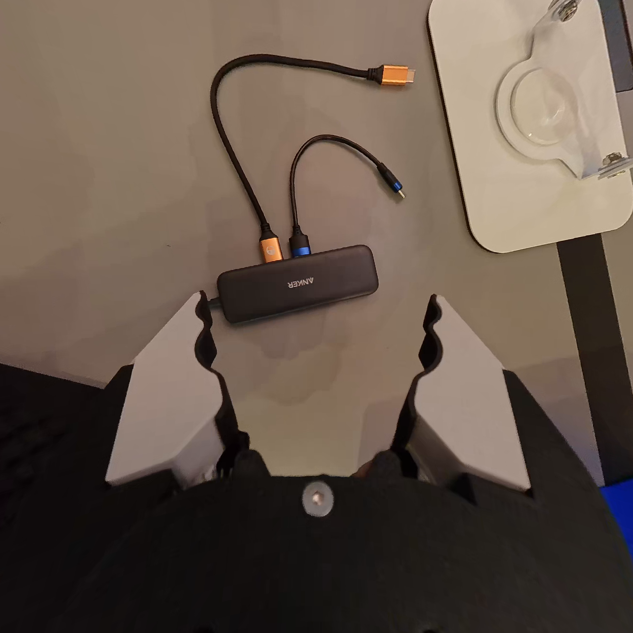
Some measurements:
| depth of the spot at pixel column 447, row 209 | 8.9 inches |
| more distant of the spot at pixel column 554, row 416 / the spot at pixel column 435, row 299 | the spot at pixel column 554, row 416 |
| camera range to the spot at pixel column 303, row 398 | 8.3 inches |
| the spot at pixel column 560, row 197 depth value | 9.3 inches |
